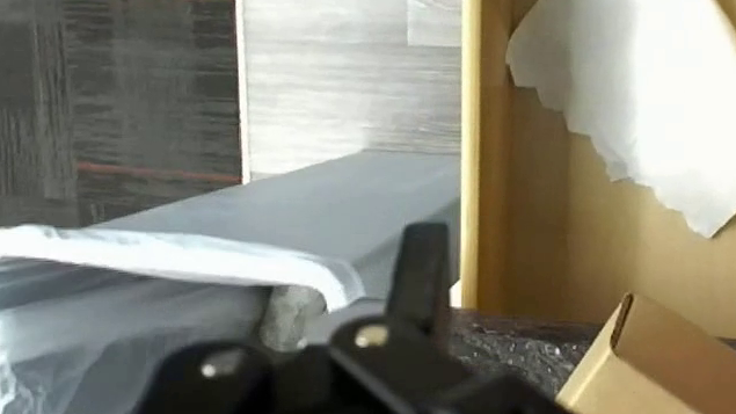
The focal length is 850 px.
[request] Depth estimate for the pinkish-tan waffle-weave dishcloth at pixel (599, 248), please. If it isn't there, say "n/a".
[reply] n/a
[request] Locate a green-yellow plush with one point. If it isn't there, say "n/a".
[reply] n/a
[request] Need depth of the spot at pixel (131, 342) from the camera.
[reply] 99 centimetres
[request] Relative to the spot at pixel (514, 401), how far back does the spot at pixel (507, 78) sit?
[reply] 49 centimetres
[request] As seen in the photo, which lies farther from the camera: the white paper sheet at pixel (655, 64) or the spot at pixel (284, 404)? If it isn't there, say "n/a".
[reply] The white paper sheet at pixel (655, 64)
